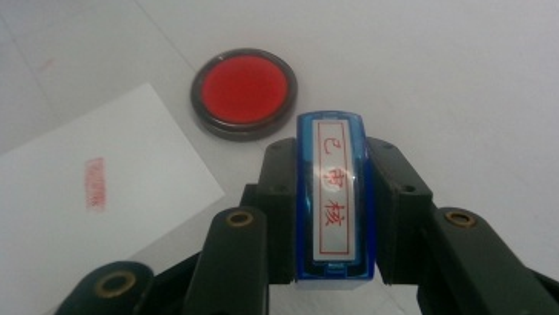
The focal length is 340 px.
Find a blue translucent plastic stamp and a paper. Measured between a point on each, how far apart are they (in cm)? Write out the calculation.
Blue translucent plastic stamp: pixel (334, 185), depth ≈ 8.8 cm
Paper: pixel (83, 195), depth ≈ 19.3 cm
Difference across the image ≈ 13.5 cm
Depth difference = 19.3 - 8.8 = 10.5 cm
Straight-line distance = sqrt(difference across the image^2 + depth difference^2) = sqrt(13.5^2 + 10.5^2) = 17.1 cm
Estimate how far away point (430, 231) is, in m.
0.071
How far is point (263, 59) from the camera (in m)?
0.229
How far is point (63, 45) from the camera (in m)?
0.250
